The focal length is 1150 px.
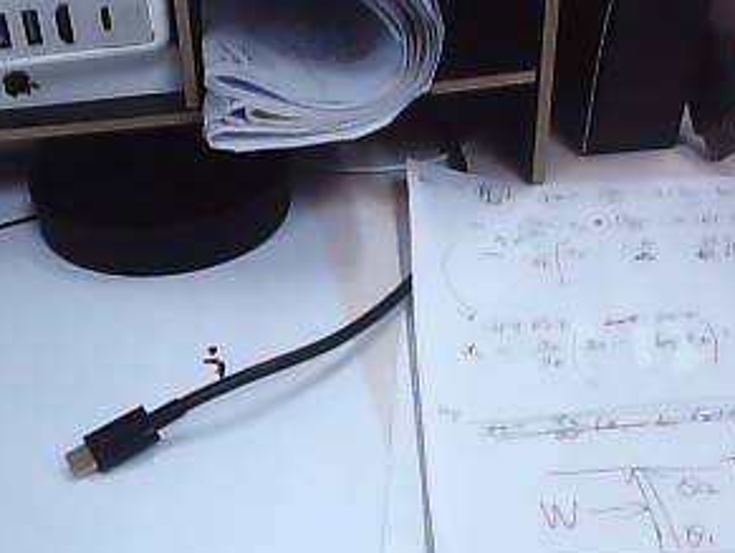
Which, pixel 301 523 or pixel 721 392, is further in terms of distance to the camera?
pixel 721 392

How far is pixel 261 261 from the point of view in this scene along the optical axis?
0.410 meters

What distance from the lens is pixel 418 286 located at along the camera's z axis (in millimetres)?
387

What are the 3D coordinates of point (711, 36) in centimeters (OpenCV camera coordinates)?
(12.8, -9.0, 46.1)

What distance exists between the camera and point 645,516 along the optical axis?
301 millimetres

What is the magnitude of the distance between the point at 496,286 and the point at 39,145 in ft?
0.626

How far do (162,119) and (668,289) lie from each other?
7.30 inches

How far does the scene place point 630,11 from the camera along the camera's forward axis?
43.5cm

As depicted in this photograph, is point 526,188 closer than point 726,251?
No

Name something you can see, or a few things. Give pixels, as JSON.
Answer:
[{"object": "USB cable", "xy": [221, 387]}]

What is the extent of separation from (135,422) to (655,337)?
0.162 metres

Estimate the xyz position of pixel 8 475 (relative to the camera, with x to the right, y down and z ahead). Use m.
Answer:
(-0.102, 0.057, 0.316)

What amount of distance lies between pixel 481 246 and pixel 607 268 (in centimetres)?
4.3

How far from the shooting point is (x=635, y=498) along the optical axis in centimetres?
30.6

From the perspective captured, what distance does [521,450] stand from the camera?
0.322 meters

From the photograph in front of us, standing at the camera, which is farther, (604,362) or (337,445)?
(604,362)

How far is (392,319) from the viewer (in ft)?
1.247

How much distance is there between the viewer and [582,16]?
1.492 feet
